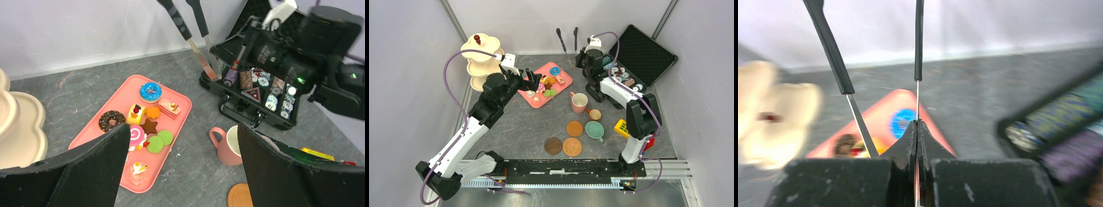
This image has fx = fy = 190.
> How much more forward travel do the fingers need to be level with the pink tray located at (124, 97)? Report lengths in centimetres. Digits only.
28.8
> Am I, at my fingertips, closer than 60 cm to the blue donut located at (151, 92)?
yes
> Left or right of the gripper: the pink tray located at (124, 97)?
left
